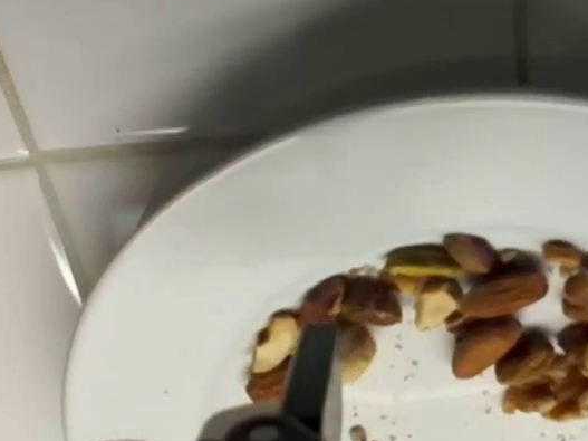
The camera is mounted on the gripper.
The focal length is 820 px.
> What's the distance to the spot at pixel (440, 249) from the camera position? (Unit: m) A rough figure will do.
about 0.17 m
> Could you figure out which of the spot at pixel (64, 219) and the spot at pixel (174, 205) is farther away?
the spot at pixel (64, 219)
> Need depth of the plate at (493, 163) from the camera. (Unit: m) A rough figure will do.
about 0.15 m
> I'd like to know how much farther the spot at pixel (165, 323) is than the spot at pixel (568, 7) from where the camera is. (Unit: m) A rough figure will do.
about 0.03 m
> Along the viewing direction, how far away is the spot at pixel (354, 294)? (Unit: m) A rough figure will do.
about 0.18 m
> is the camera less than 0.5 m away from the spot at pixel (161, 399)
yes
